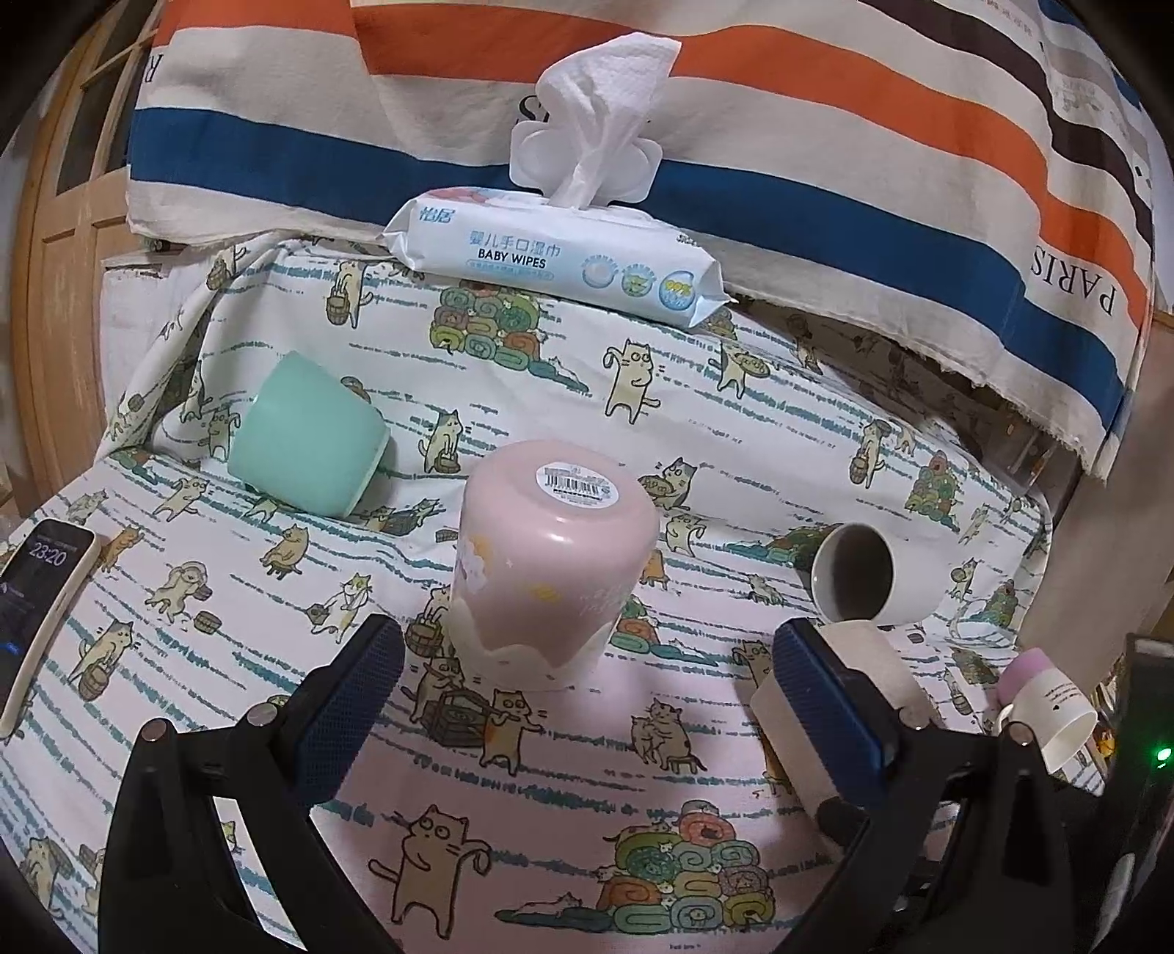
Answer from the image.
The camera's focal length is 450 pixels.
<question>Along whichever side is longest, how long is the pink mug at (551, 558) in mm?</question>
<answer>Approx. 117mm</answer>
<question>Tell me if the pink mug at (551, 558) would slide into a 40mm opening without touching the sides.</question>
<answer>Nope</answer>
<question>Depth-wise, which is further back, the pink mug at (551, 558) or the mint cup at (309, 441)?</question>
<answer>The mint cup</answer>
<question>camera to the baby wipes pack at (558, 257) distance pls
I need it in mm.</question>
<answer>Approx. 236mm</answer>
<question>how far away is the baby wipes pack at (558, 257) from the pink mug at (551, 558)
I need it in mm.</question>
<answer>Approx. 177mm</answer>
